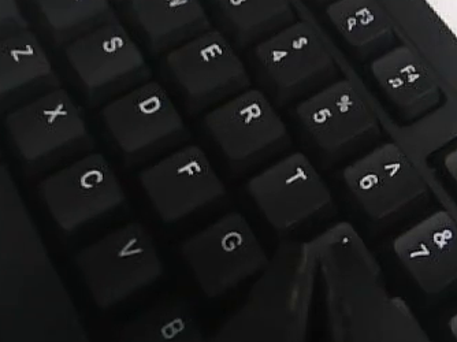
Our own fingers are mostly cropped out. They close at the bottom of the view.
Aligning the claw with the keyboard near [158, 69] in the end effector's frame takes 1.4 inches to the left and 1.3 inches up.
In the pointing direction, the distance still to close between the jaws and the keyboard is 2.2 inches.
